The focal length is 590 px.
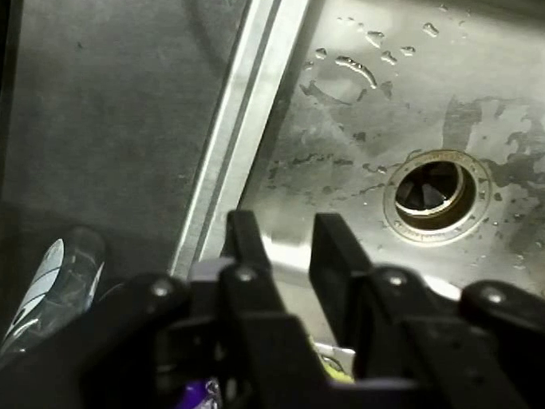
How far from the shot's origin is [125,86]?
0.470m

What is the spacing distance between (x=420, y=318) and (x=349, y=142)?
0.548 meters

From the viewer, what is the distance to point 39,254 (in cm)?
53.8

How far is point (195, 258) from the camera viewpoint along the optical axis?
1.792 ft

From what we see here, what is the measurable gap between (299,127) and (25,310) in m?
0.342

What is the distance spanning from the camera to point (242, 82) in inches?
18.64

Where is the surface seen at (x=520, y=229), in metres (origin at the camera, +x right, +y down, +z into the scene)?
(0.278, 0.028, 0.718)

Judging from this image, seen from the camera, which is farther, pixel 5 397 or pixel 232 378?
pixel 232 378

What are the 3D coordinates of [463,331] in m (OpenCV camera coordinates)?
(0.032, 0.022, 0.107)

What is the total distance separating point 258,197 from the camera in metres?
0.665

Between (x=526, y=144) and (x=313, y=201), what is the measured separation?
9.04 inches

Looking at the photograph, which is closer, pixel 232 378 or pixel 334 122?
pixel 232 378

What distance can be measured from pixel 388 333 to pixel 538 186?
638mm

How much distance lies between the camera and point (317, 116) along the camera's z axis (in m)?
0.632

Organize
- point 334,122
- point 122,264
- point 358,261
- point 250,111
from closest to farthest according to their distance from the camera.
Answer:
point 358,261 < point 250,111 < point 122,264 < point 334,122

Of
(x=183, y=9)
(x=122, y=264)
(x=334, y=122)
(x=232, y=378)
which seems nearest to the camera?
(x=232, y=378)

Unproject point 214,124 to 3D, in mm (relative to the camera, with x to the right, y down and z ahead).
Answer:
(-49, -68, 489)

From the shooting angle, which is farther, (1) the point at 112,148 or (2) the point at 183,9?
(1) the point at 112,148

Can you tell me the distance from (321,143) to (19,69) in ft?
1.061

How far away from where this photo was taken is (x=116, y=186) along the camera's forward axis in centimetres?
51.0

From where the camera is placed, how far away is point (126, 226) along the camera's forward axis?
530 millimetres

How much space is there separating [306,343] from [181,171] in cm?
42.1

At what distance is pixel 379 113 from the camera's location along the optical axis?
637 millimetres
